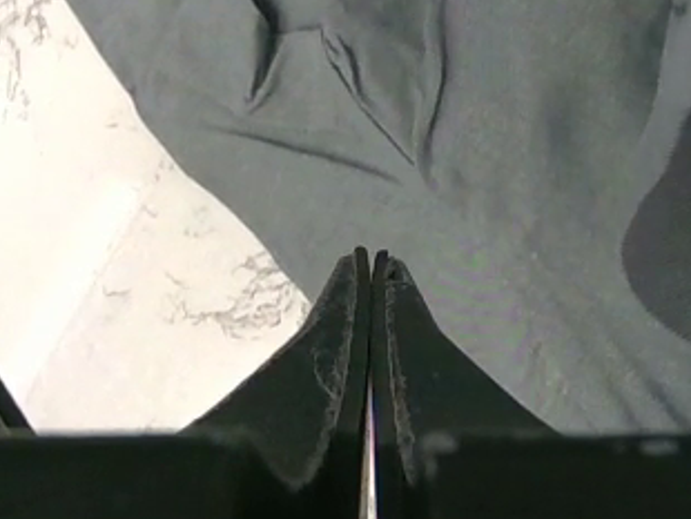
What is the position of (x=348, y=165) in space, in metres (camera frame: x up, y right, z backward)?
(0.027, 0.001, -0.245)

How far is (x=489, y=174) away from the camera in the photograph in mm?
215

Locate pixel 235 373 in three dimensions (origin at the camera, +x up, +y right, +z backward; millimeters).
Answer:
(-37, -36, -297)

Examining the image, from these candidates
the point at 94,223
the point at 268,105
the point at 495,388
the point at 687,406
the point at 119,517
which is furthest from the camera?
the point at 94,223

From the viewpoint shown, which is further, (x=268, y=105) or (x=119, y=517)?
(x=268, y=105)

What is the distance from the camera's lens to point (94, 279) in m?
0.33

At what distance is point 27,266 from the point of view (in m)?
0.35

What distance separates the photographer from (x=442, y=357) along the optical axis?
0.10 metres

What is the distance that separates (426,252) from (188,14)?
108mm

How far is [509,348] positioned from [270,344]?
0.09m

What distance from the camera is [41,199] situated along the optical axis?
0.34 metres

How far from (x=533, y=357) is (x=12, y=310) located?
227mm

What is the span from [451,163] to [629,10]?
0.196 feet

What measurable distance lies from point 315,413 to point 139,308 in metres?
0.24

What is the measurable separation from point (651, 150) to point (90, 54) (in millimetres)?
213

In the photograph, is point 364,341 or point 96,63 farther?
point 96,63

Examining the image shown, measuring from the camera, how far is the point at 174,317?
1.015 ft

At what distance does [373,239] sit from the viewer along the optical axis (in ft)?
0.81

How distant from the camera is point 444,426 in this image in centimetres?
8.1

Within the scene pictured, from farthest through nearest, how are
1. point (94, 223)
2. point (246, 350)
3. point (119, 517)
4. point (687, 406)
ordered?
point (94, 223)
point (246, 350)
point (687, 406)
point (119, 517)

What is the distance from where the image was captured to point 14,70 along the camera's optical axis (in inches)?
13.40

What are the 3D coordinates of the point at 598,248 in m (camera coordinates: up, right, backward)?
(0.003, 0.061, -0.208)

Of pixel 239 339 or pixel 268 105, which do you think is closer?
pixel 268 105
